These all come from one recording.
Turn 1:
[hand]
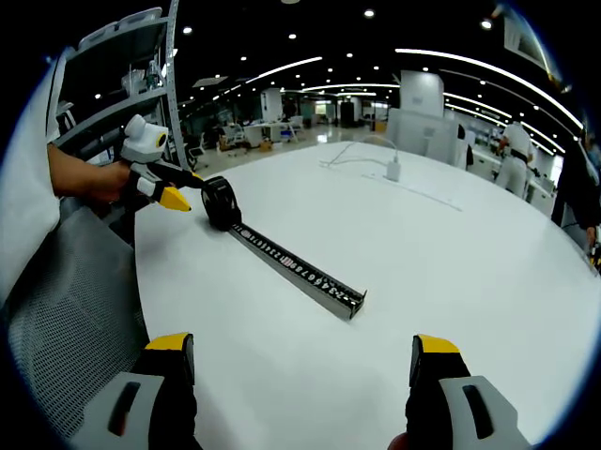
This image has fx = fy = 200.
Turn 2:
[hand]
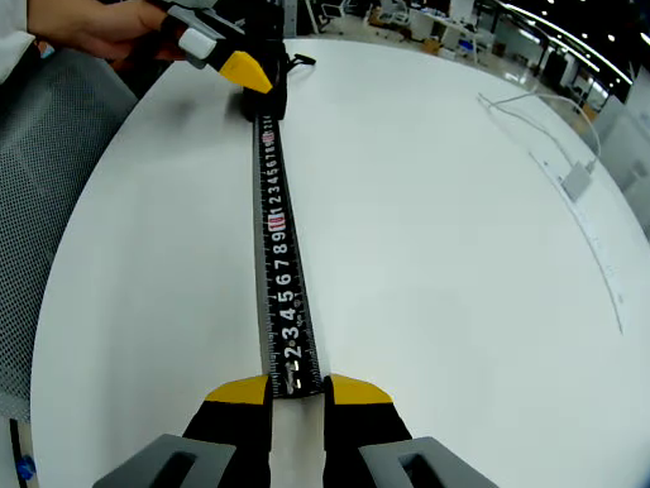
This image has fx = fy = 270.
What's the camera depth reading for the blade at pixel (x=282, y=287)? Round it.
15 cm.
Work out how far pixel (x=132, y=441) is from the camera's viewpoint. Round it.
9 cm.
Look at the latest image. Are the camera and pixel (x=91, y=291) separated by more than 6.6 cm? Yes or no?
Yes.
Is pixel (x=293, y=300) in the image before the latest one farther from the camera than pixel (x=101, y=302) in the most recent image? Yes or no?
Yes.
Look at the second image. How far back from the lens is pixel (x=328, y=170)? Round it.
21 cm.
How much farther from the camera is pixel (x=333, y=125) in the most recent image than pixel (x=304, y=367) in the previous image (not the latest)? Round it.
11 cm.
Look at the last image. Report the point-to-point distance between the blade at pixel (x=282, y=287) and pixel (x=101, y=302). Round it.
12 cm.
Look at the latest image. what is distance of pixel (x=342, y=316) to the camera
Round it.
15 cm.
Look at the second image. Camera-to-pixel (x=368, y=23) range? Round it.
332 cm.
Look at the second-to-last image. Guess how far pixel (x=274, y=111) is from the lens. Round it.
476 cm.
